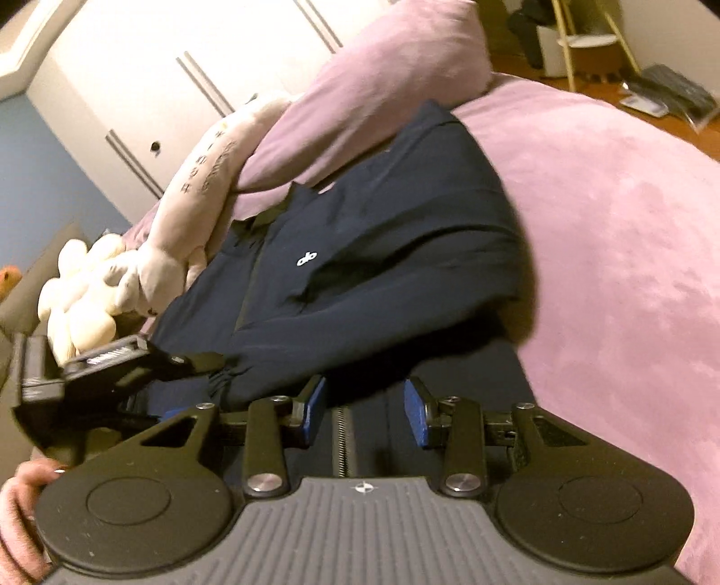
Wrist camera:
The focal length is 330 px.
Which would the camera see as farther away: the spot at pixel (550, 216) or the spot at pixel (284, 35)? The spot at pixel (284, 35).
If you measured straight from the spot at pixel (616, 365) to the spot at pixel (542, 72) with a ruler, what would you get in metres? About 2.392 m.
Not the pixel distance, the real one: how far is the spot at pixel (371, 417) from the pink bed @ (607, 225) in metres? About 0.223 m.
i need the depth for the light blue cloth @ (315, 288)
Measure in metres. Not in view.
